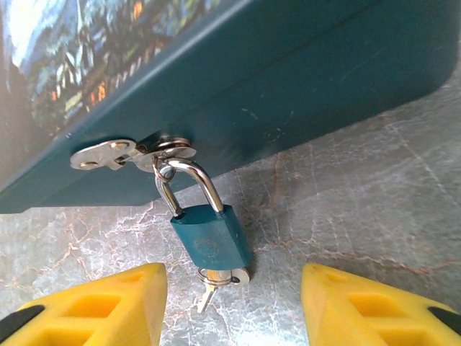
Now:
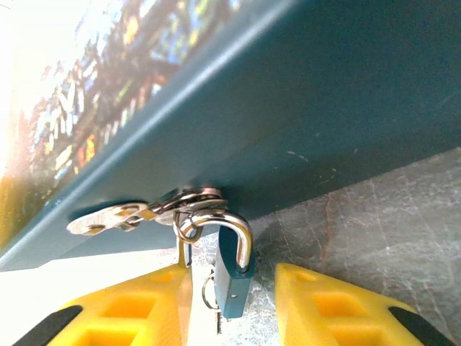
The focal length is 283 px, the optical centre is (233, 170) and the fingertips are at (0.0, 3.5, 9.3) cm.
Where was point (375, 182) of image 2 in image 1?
[312, 144]
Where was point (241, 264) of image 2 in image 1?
[216, 209]
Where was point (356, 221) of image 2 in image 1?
[297, 175]
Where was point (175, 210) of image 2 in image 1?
[154, 154]
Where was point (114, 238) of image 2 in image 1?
[96, 187]
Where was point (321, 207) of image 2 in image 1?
[272, 164]
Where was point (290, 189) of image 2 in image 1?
[247, 146]
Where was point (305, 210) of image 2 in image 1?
[259, 167]
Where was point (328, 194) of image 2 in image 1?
[277, 154]
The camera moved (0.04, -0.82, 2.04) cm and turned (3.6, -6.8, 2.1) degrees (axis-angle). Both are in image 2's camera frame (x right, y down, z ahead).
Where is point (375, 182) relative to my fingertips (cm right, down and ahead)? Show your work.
Match in image 1: (312, 144)
Lens distortion: small
Without the rotation = (312, 144) rotated by (-3.6, 6.8, -2.1) degrees = (348, 158)
Disparity in x = 348 - 375 = -27 px
Pixels from centre = 348 - 233 = 115 px
Depth = (focal length * move right - pixels from centre * move ahead) / disparity = (283 * 0.04 - 115 * 2.04) / (-27) = (11.32 - 234.6) / (-27) = -223.28 / (-27) = 8.3 cm
Right of the camera = (x - centre x) * depth / focal length = (375 - 233) * 8.3 / 283 = 4.2 cm
Down from the camera = (y - centre y) * depth / focal length = (182 - 170) * 8.3 / 283 = 0.4 cm
From the fingertips = (right, down, depth) - fingertips = (4.2, 0.4, 8.3) - (0.0, 3.5, 9.3) = (4.2, -3.1, -1.0) cm
Is that point where the fingertips would close? no
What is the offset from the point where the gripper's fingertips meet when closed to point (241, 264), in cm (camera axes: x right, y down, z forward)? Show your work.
Match in image 1: (216, 209)
Lens distortion: small
Without the rotation = (216, 209) rotated by (-3.6, 6.8, -2.1) degrees = (251, 227)
Disparity in y = 227 - 264 = -37 px
Pixels from centre = 227 - 170 = 57 px
Depth = (focal length * move down - pixels from centre * move ahead) / disparity = (283 * (-0.82) - 57 * 2.04) / (-37) = (-232.06 - 116.28) / (-37) = -348.34 / (-37) = 9.4 cm
Right of the camera = (x - centre x) * depth / focal length = (241 - 233) * 9.4 / 283 = 0.3 cm
Down from the camera = (y - centre y) * depth / focal length = (264 - 170) * 9.4 / 283 = 3.1 cm
From the fingertips = (right, down, depth) - fingertips = (0.3, 3.1, 9.4) - (0.0, 3.5, 9.3) = (0.3, -0.4, 0.1) cm
Is that point where the fingertips would close? yes
